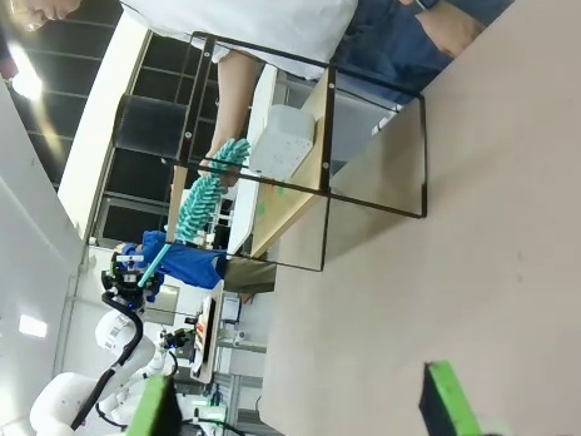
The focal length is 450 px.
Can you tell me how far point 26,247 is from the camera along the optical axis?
3.571m

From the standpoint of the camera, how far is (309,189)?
57.8 centimetres

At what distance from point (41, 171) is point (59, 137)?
4.956ft

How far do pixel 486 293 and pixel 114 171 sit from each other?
5.571 metres

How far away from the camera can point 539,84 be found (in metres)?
0.421

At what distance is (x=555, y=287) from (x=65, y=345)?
18.027ft

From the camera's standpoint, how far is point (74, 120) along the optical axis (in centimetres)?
493.9

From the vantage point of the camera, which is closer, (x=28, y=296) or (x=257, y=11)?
(x=257, y=11)

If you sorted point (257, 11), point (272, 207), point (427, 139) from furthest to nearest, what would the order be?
point (272, 207), point (257, 11), point (427, 139)

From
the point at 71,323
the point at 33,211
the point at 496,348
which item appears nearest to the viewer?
the point at 496,348

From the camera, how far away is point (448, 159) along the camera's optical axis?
57.8 cm

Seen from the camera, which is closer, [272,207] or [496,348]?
[496,348]

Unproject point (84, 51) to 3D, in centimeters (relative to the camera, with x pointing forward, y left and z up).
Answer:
(503.7, 256.9, 214.5)

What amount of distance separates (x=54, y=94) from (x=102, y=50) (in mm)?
816

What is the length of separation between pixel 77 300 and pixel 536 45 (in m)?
5.464

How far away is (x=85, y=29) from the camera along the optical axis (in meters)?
5.067

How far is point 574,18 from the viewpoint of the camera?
0.371 m

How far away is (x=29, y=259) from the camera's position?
3.678 metres

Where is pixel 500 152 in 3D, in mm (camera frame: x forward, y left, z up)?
(474, -239, 78)

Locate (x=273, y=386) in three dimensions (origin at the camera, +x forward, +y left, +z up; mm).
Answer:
(1130, 43, -443)

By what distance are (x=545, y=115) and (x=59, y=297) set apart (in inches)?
210.91

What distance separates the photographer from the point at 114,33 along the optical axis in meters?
5.241

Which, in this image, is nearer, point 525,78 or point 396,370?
point 525,78
